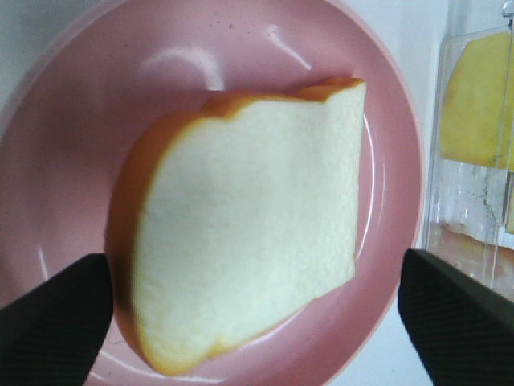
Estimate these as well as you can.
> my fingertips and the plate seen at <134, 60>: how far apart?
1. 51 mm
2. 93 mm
2
